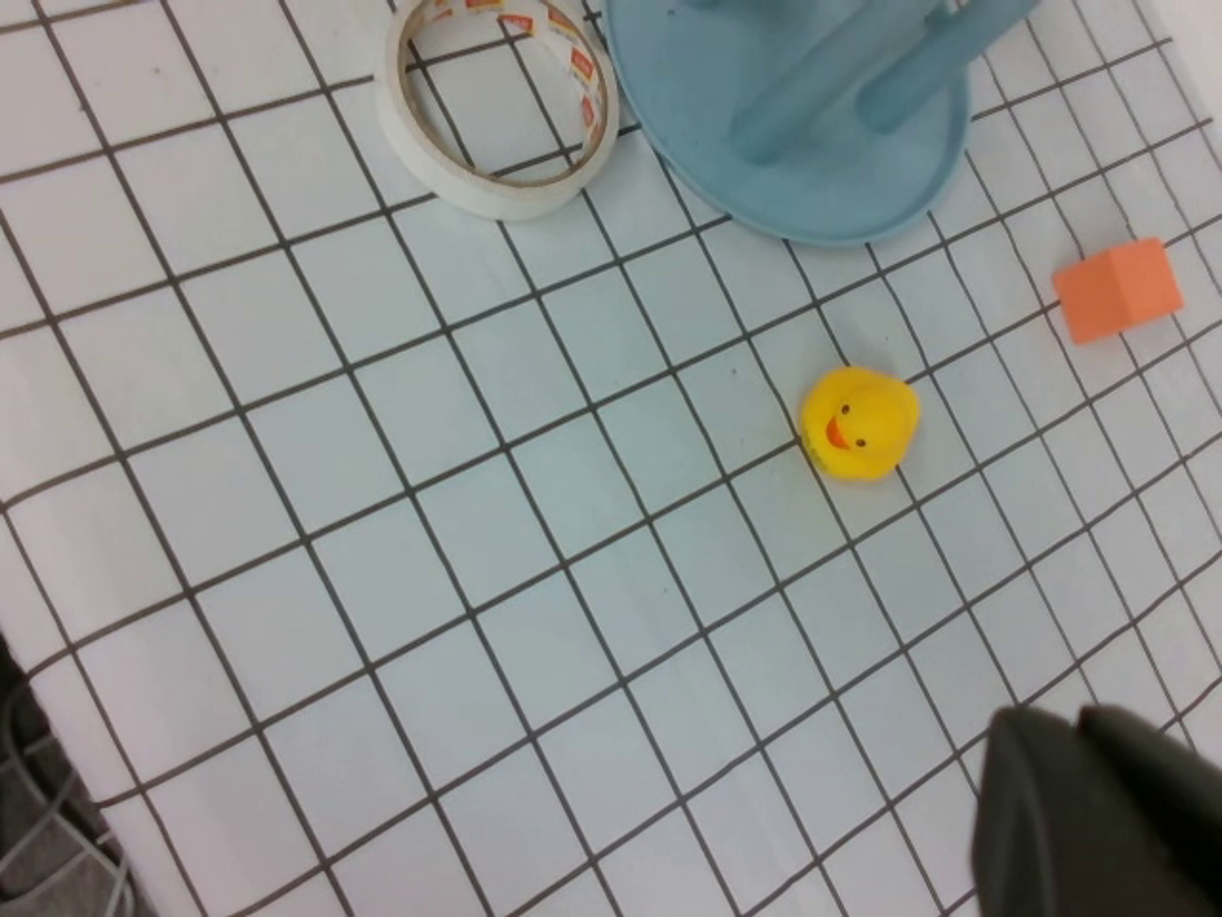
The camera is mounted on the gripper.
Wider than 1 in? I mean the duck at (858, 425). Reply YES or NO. YES
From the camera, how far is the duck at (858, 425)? That's 448 mm.
